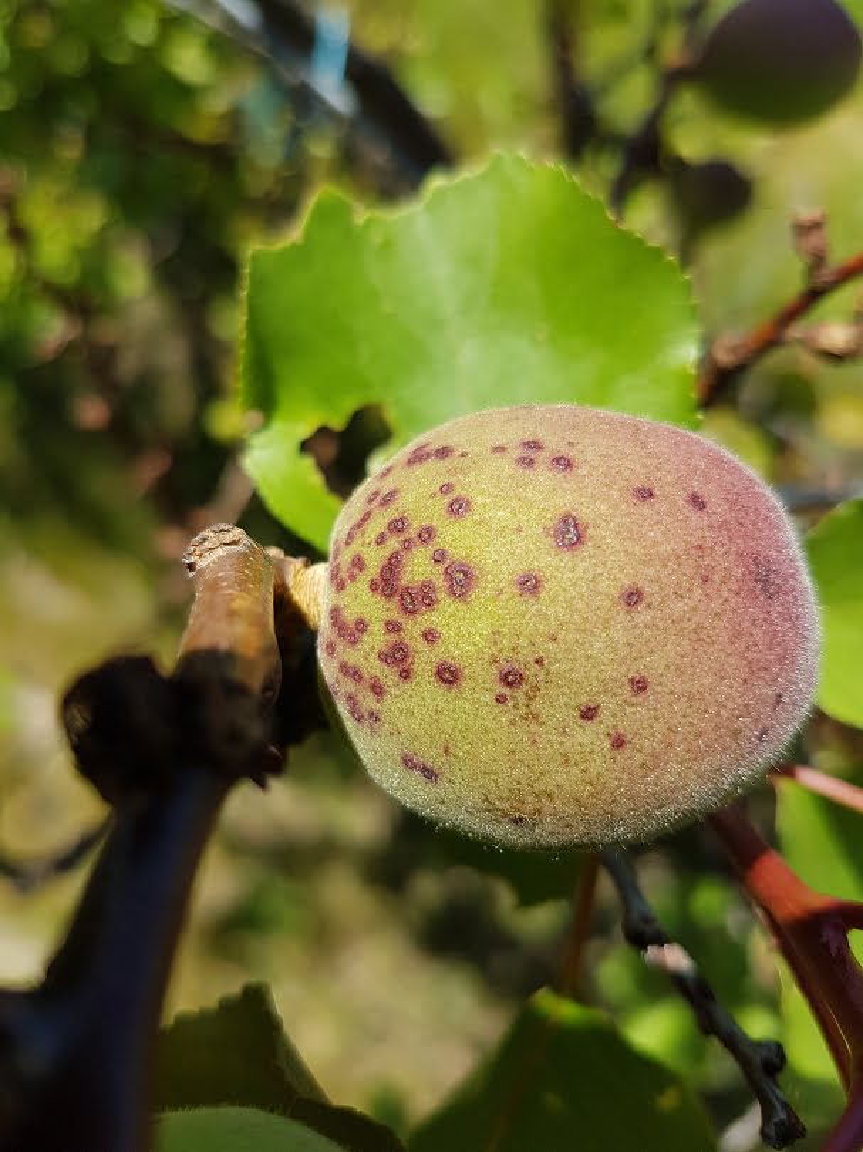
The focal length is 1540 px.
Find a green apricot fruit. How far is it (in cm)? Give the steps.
Pixel: (566, 627)
Edge pixels: (323, 610), (813, 644)
Span in pixels = √((813 − 323)² + (644 − 610)²) = 491 px
True span ≈ 4.0 cm
Distance = focal length × true span ÷ span in pixels = 1540 × 4.0 ÷ 491 = 12.5 cm
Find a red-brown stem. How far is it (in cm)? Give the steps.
Pixel: (579, 928)
Edge pixels: (565, 994), (592, 854)
Span in pixels = √((592 − 565)² + (994 − 854)²) = 143 px
True span ≈ 1.6 cm
Distance = focal length × true span ÷ span in pixels = 1540 × 1.6 ÷ 143 = 17.2 cm
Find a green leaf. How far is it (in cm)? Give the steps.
Pixel: (455, 319)
Edge pixels: (242, 366), (677, 272)
Span in pixels = √((677 − 242)² + (366 − 272)²) = 445 px
True span ≈ 4.5 cm
Distance = focal length × true span ÷ span in pixels = 1540 × 4.5 ÷ 445 = 15.6 cm
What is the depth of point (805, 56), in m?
0.185
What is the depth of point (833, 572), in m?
0.158
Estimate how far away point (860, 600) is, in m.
0.158
